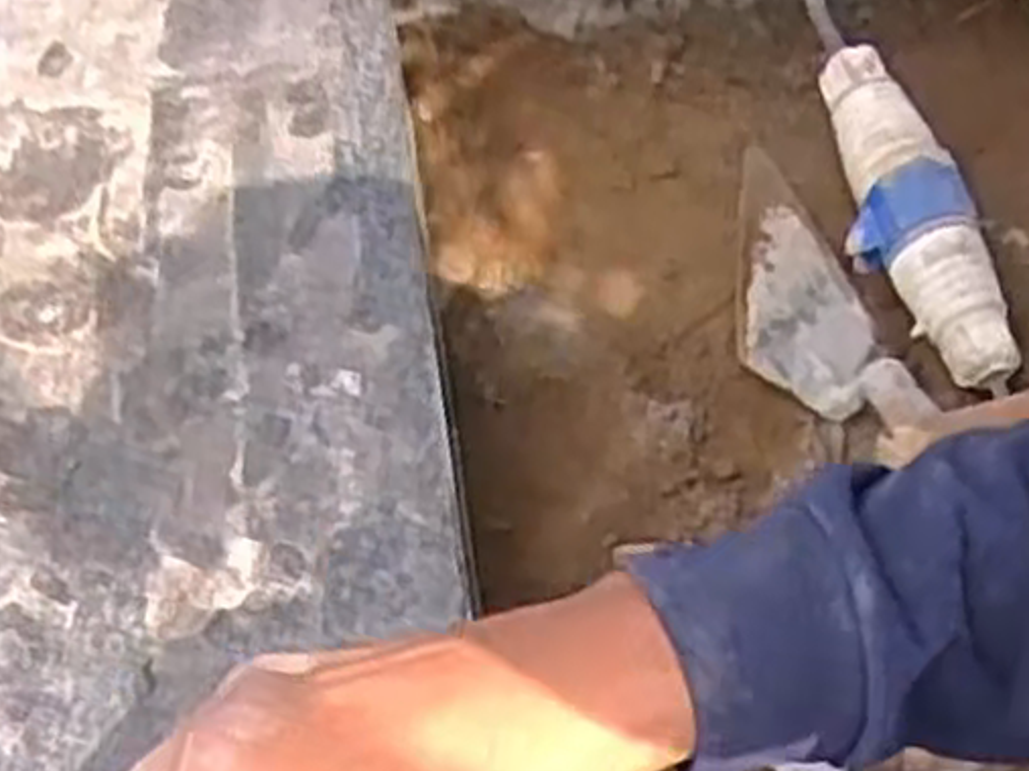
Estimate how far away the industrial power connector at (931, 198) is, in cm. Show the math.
Edge pixels: (839, 47), (995, 395)
Actual size ≈ 19.6 cm
Apparent size = √((995 - 839)² + (395 - 47)²) = 381 px
Focal length ≈ 1540 px
Depth = focal length · actual size / apparent size = 1540 · 19.6 / 381 = 79.2 cm
